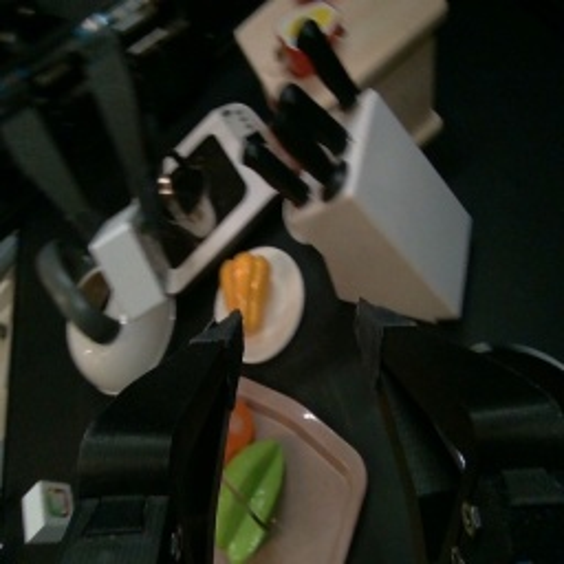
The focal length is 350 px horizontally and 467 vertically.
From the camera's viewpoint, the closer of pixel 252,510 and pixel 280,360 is pixel 252,510.
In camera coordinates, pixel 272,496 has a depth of 29.0 cm.
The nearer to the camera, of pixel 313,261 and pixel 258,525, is pixel 258,525.
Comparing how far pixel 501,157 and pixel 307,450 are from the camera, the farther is pixel 501,157.
